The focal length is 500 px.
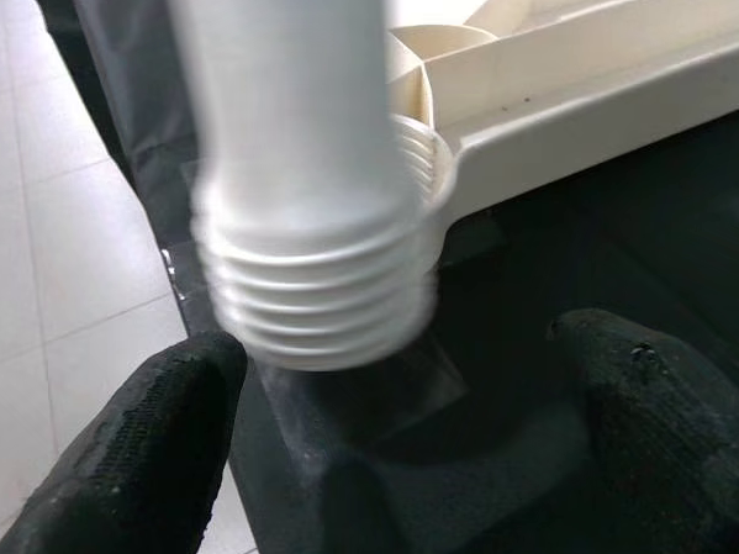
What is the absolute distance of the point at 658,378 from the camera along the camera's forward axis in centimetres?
7.1

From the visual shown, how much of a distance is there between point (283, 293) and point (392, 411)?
6.4cm

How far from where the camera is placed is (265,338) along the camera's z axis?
11.7 centimetres

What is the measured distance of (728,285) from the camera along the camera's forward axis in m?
0.172

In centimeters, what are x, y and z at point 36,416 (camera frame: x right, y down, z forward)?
(-57.6, 24.1, 86.6)

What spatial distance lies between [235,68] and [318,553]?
0.116 m

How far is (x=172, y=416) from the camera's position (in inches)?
2.81

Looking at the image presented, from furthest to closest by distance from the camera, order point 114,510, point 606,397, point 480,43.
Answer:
point 480,43 → point 606,397 → point 114,510

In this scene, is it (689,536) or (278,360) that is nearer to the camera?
(689,536)

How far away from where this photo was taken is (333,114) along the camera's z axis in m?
0.095

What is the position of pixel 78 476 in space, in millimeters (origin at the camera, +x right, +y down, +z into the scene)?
(-35, 24, 61)

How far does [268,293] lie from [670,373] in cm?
7.4

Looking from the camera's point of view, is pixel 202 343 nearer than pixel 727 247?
Yes

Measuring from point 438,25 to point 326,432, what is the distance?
17.4 cm

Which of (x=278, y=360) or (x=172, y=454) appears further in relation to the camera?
(x=278, y=360)

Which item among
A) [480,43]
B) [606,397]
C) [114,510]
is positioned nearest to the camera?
[114,510]

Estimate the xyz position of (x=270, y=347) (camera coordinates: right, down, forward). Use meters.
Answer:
(-0.023, 0.017, 0.119)

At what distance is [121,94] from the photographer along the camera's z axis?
0.263 m

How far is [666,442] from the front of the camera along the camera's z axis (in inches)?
2.60

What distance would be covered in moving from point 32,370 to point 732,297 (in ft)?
3.448

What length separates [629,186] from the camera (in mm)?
202

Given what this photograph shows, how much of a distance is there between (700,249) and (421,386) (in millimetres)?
115

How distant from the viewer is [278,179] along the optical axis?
0.100 meters
